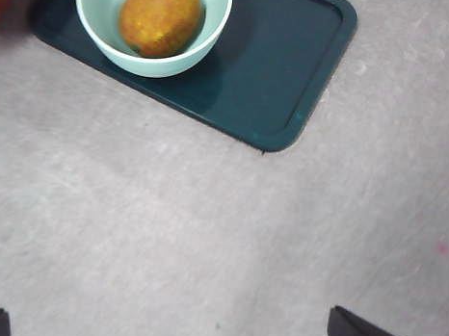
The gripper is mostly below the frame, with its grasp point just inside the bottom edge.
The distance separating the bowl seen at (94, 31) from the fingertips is 286 millimetres.
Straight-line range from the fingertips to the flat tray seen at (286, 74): 318 millimetres.
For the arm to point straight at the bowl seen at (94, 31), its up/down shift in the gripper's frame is 85 millimetres up.
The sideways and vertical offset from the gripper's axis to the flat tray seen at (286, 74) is 103 millimetres to the right and 51 millimetres up.
